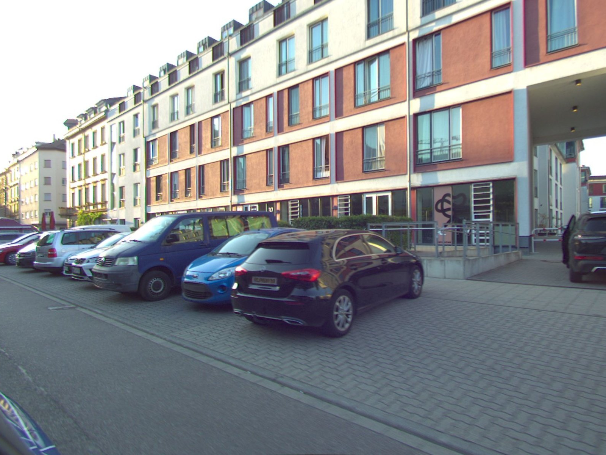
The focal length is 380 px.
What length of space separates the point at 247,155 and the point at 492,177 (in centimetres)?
1668

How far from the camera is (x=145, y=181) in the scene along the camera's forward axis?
125 ft

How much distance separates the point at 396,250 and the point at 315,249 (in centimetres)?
212

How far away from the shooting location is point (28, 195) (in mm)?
73194

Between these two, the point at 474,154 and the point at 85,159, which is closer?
the point at 474,154

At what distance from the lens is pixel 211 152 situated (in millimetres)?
29995

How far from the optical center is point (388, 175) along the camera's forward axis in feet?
61.7

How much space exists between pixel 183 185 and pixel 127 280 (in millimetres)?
26376

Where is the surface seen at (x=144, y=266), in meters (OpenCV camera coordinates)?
(-3.36, 0.81, 8.19)

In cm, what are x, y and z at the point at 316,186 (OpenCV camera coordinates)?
(82, -235, 2223)

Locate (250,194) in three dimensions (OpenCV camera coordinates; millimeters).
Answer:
(-3674, -2228, 26650)

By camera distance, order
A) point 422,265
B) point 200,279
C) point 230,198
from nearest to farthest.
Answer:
point 200,279
point 422,265
point 230,198

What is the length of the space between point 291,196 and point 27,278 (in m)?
14.1

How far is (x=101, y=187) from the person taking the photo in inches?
1857

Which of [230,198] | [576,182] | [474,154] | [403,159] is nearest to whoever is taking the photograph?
[474,154]

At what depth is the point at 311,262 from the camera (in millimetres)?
5009

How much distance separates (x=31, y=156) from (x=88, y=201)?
31101 mm

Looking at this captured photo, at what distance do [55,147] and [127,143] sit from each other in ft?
122

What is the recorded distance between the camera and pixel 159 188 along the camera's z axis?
3672 cm

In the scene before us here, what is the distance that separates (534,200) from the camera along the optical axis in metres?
32.7

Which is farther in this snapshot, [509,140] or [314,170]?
[314,170]

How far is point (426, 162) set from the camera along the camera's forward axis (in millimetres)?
17530
